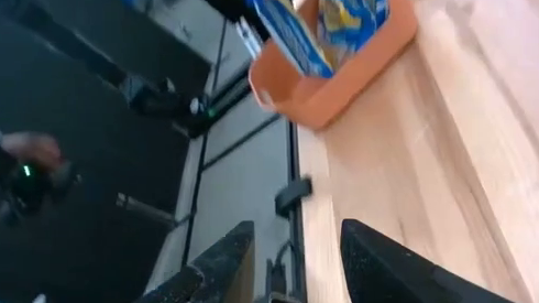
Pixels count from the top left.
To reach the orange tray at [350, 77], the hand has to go right.
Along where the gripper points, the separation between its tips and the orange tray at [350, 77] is 314 millimeters.
